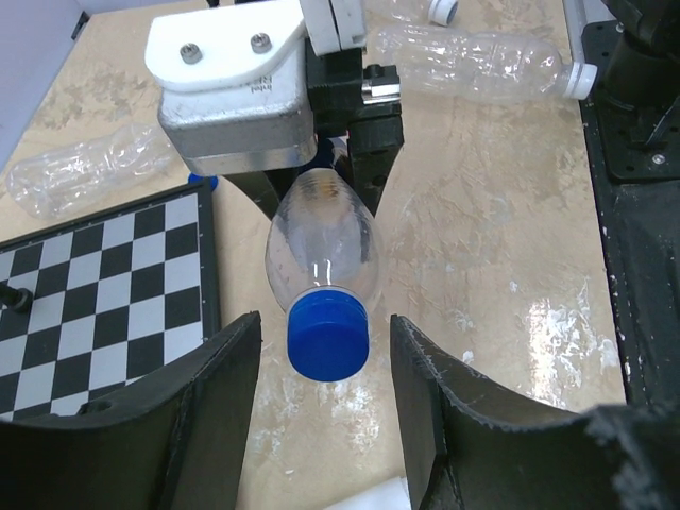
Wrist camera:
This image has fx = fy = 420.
Input: Which way should the gripper move sideways to bump into the bottle located at <492, 68>, left or right, from the camera's view?
Output: Right
Input: If a portrait-mode effect kept the foreground crisp and blurred the background, which of the cap located at <326, 319> or the bottle located at <492, 68> would end up blurrier?
Output: The bottle
Input: If a robot sorting these two by position mixed up its rule and ordered them right-to-left instead of left-to-right, which comes first, the bottle located at <492, 68> or the cap located at <326, 319>?
Output: The bottle
